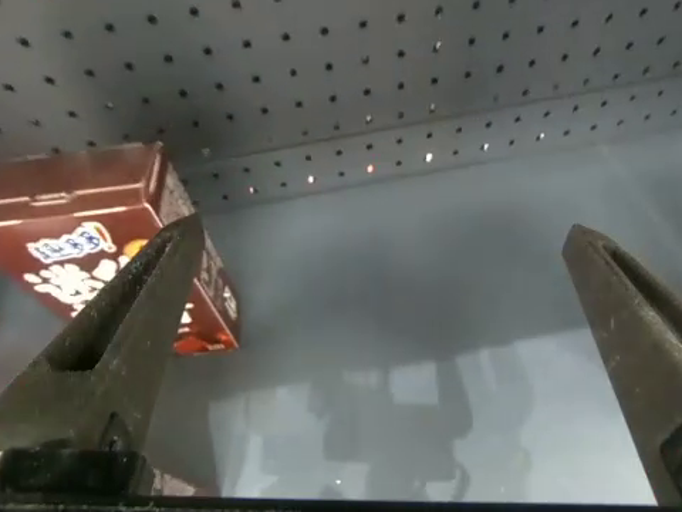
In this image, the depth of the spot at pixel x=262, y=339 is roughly 12.8 inches.
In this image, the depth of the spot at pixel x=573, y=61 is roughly 13.5 inches.
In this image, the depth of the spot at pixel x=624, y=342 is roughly 3.8 inches.
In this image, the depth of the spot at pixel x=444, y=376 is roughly 11.9 inches.
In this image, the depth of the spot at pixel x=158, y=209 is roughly 8.3 inches.
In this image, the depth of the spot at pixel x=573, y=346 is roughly 12.1 inches.
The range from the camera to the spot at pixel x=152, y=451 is 11.2 inches.
